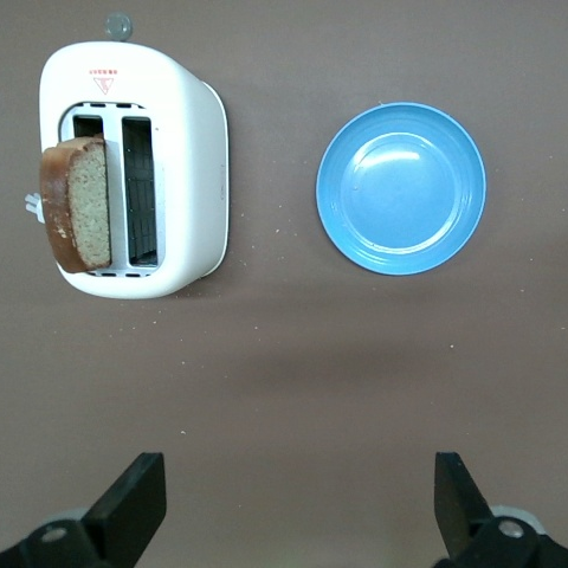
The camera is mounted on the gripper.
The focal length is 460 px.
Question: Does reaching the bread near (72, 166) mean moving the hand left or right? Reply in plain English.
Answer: Confirmed: left.

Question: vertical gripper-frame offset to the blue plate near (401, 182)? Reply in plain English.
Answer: 15.5 cm up relative to the gripper axis.

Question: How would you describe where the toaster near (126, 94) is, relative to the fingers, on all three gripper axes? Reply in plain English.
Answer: Head 16.1 cm left, 20.5 cm up and 23.4 cm forward.

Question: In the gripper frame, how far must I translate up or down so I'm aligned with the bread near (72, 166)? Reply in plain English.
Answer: Just 13.8 cm up.

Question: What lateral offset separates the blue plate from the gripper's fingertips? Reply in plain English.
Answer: About 9.5 cm right, I think.

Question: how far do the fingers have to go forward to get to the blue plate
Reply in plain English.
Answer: Roughly 39.9 cm ahead of the tips.

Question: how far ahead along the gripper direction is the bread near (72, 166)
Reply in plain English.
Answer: Roughly 18.6 cm ahead of the tips.

